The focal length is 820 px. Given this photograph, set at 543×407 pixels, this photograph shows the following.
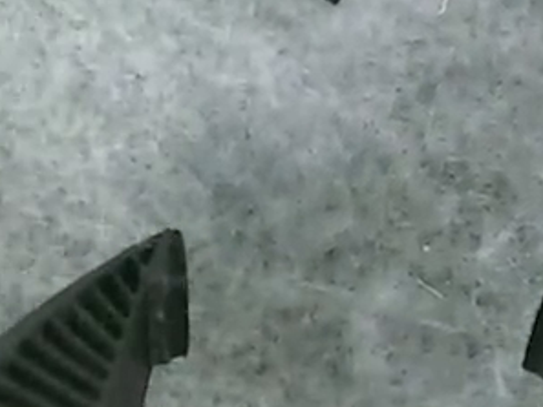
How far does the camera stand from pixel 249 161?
0.138 m

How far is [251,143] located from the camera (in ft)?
0.451

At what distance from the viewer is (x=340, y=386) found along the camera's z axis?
0.465 ft

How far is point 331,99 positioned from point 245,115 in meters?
0.015

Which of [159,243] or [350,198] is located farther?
[350,198]

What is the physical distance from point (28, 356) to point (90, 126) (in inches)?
1.85

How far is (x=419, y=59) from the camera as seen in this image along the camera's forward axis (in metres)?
0.140

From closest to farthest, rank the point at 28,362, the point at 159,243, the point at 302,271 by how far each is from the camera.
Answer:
the point at 28,362, the point at 159,243, the point at 302,271

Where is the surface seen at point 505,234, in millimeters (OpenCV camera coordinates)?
(40, 5, 144)

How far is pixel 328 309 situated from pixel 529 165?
0.141ft

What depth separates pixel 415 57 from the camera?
0.140 meters

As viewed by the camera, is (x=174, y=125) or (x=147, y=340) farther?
(x=174, y=125)

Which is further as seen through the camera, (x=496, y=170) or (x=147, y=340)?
(x=496, y=170)

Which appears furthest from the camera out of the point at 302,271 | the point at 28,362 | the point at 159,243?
the point at 302,271

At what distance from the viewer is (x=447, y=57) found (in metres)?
0.140

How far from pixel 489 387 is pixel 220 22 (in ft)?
0.253

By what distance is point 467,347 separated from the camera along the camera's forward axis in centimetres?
14.4

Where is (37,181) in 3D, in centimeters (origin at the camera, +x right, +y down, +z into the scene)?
(-3.8, -0.4, 13.4)

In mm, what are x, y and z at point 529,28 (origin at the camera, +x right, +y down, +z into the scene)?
(45, -30, 142)

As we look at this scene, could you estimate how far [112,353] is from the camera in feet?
0.336

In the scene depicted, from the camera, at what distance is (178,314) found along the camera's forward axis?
0.118m
